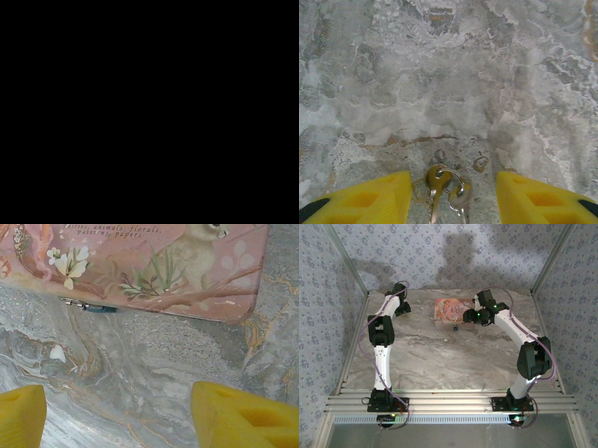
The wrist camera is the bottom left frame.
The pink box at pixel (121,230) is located 11.3 centimetres from the end effector's fingertips.
